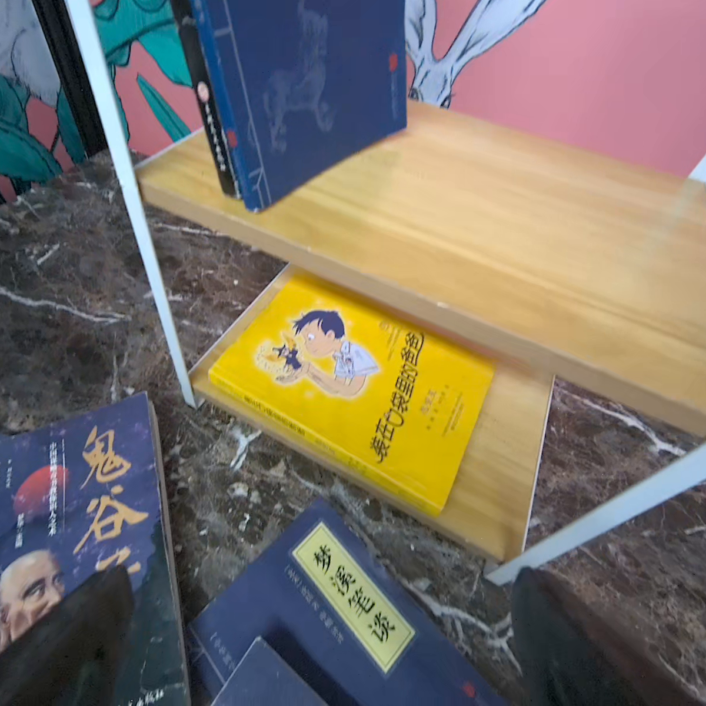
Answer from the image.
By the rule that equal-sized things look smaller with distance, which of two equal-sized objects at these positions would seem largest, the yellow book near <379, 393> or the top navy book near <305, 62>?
the top navy book
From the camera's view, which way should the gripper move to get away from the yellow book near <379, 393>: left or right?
left
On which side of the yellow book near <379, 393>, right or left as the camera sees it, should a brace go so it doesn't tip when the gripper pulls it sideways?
left
